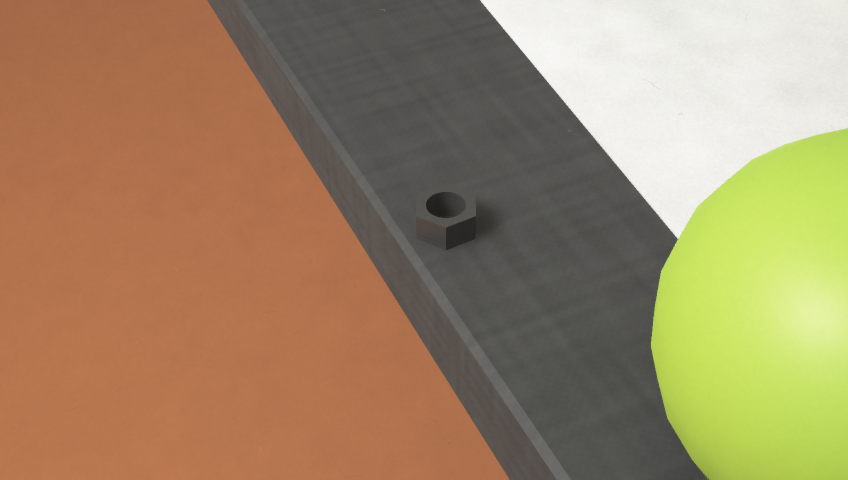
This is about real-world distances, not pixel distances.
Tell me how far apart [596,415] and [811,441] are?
2.88 inches

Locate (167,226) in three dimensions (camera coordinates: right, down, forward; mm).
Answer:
(-388, -20, 1601)

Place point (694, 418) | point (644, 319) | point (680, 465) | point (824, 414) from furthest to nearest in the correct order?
point (644, 319), point (680, 465), point (694, 418), point (824, 414)

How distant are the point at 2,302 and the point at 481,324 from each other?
1.369m

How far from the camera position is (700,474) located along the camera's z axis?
22.9 cm

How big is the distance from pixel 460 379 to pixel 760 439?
0.106 m

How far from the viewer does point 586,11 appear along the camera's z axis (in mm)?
372

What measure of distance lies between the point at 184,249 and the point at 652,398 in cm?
137.9

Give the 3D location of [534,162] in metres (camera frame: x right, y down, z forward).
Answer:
(0.032, -0.023, 0.311)

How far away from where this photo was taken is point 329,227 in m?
1.592

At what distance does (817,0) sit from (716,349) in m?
0.235

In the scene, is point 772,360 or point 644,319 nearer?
point 772,360

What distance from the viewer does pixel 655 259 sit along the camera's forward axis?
279 mm

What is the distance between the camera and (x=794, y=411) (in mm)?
173

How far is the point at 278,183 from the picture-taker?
1672mm

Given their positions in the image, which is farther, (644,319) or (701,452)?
(644,319)

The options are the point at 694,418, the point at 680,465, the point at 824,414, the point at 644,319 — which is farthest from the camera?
the point at 644,319

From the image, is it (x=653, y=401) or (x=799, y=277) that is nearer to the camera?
(x=799, y=277)

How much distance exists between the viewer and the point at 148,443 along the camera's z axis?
1.303 m

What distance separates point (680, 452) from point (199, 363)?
4.008ft

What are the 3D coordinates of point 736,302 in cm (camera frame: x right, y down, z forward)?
(5.4, 1.1, 18.1)

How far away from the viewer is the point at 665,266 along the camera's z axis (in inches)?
8.27

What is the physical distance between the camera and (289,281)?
150.8 centimetres
